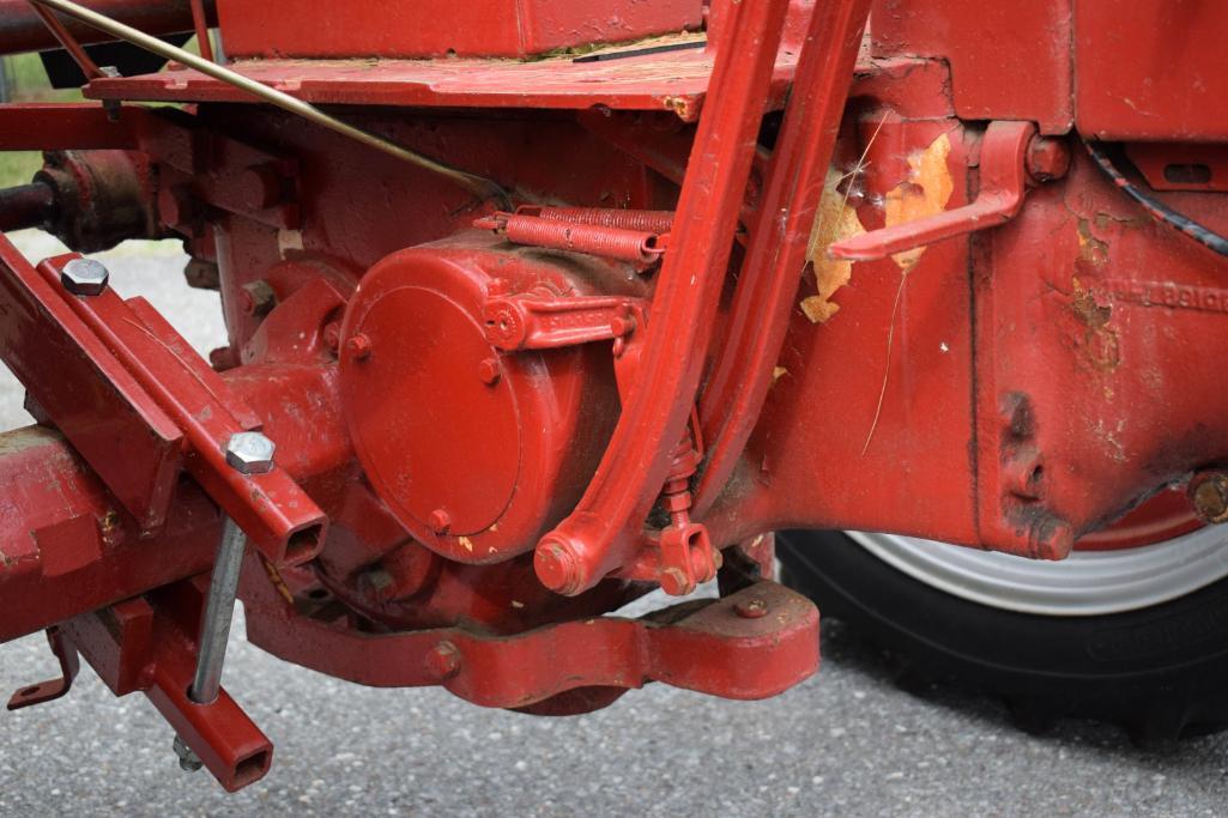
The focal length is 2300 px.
The red coil spring near (578,237): less than 2 ft from camera? (yes/no) Answer: no
Give me the range from the camera to the spot at pixel (283,267). Answer in feet. Answer: 6.0 ft
How far away from the viewer does the round inspection cover near (433,414) sit? Answer in feet. Answer: 5.3 ft
What's the range from the camera to the red bracket near (966,218)? Answer in feet. Answer: 4.7 ft
So how far away from us is the hex bolt near (224,587) in this picture? Answer in feet. Answer: 5.3 ft
How much is the distance from the hex bolt near (224,587) to the red bracket near (966,218)? Answer in feet. Answer: 1.9 ft
